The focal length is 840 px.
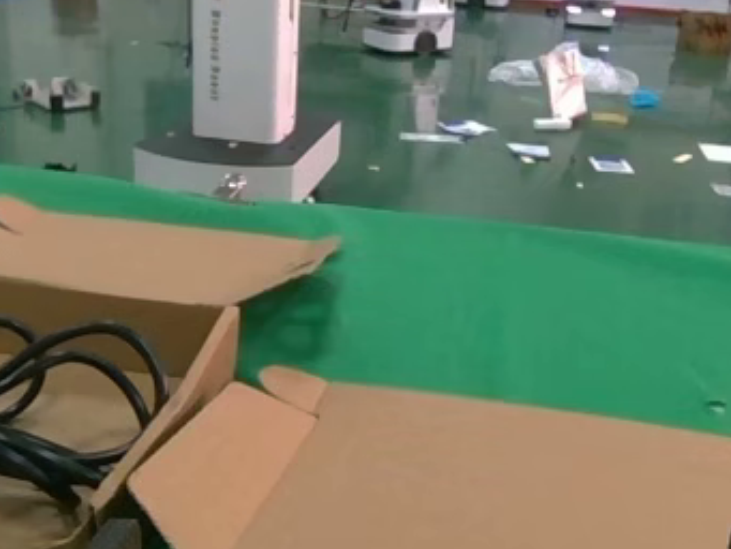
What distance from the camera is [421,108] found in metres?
4.28

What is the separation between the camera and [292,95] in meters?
2.79

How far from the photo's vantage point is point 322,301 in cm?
62.5

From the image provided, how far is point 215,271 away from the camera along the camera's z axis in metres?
0.59

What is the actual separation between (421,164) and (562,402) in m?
2.98

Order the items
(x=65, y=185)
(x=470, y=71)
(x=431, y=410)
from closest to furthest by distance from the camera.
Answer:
1. (x=431, y=410)
2. (x=65, y=185)
3. (x=470, y=71)

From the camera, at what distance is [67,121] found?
385.8 centimetres

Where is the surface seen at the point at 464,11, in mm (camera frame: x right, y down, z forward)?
(775, -2064, 6442)

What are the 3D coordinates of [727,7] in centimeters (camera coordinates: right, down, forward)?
(269.7, -198.1, 604.5)

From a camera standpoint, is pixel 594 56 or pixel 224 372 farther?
pixel 594 56

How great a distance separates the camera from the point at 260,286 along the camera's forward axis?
0.52 m

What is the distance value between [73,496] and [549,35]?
598.9 centimetres

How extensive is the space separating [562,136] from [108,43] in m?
3.06

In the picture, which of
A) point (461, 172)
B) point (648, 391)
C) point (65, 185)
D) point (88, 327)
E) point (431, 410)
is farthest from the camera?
point (461, 172)

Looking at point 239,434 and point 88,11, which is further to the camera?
point 88,11

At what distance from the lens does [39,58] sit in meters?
4.89

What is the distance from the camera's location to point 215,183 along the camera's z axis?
249.6 centimetres

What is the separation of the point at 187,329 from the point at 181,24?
5844 millimetres

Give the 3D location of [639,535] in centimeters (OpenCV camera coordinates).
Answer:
(12.3, 11.6, 38.6)

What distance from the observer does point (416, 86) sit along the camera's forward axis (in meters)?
4.66

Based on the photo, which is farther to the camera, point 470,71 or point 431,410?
point 470,71

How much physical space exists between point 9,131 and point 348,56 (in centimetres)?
233.6

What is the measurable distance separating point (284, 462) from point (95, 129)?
3.62 meters
